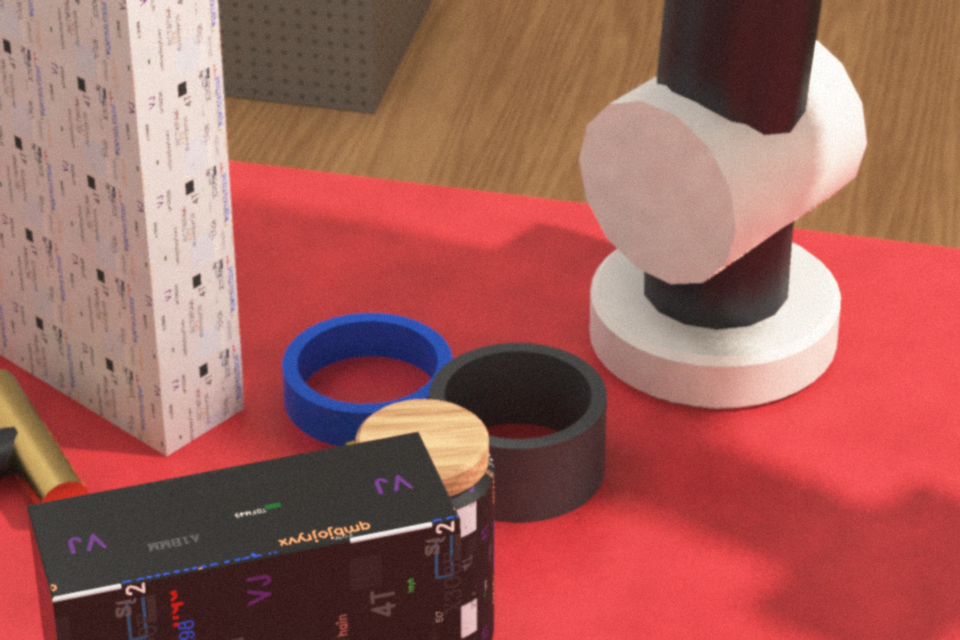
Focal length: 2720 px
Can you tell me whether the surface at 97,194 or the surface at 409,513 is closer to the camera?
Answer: the surface at 409,513
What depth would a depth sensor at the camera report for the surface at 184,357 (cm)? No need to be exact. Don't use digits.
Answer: one hundred forty-one centimetres
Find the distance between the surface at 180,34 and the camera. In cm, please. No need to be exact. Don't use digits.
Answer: one hundred thirty-two centimetres
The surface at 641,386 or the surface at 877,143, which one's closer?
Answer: the surface at 641,386
